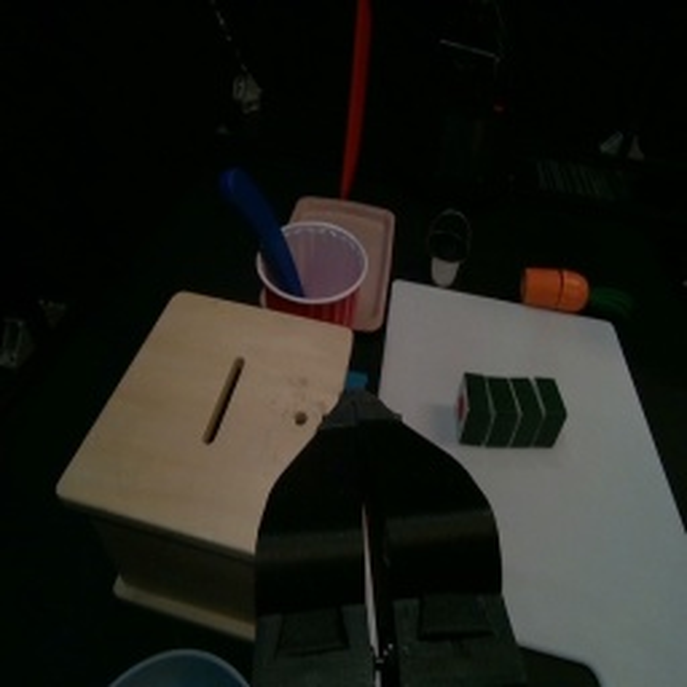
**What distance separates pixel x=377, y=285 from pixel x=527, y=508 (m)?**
A string stretched from pixel x=377, y=285 to pixel x=527, y=508 would measure 0.268 m.

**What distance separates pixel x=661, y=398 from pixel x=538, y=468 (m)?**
A string stretched from pixel x=661, y=398 to pixel x=538, y=468 would measure 0.181 m.

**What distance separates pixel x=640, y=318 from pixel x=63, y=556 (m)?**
A string stretched from pixel x=640, y=318 to pixel x=63, y=556 would measure 0.659 m.

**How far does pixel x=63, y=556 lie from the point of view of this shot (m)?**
Pixel x=63, y=556 lies at roughly 0.328 m from the camera.

